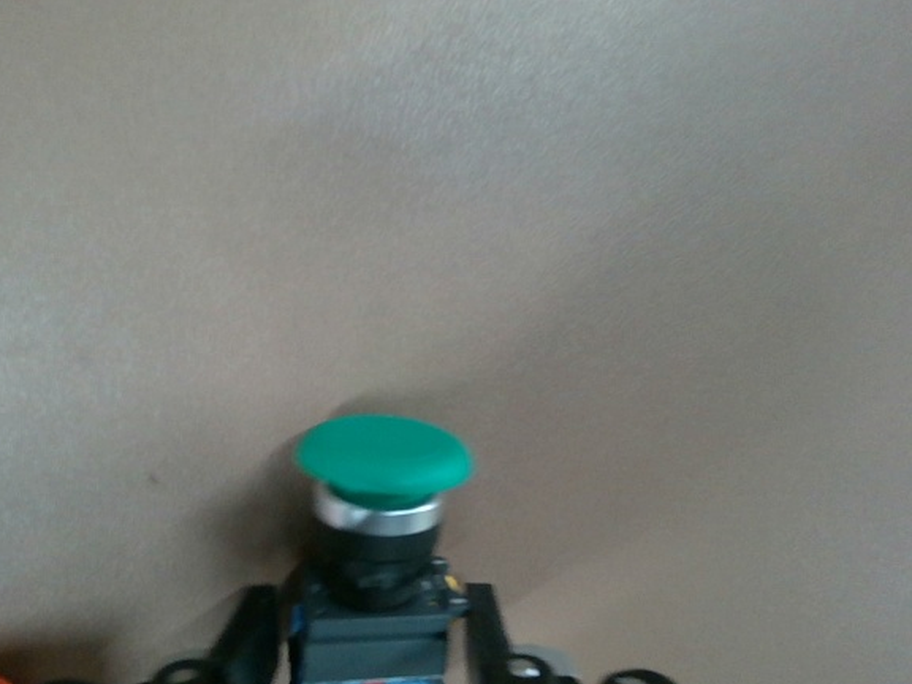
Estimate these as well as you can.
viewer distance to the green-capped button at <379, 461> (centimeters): 13.0
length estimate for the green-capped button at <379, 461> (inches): 1.5
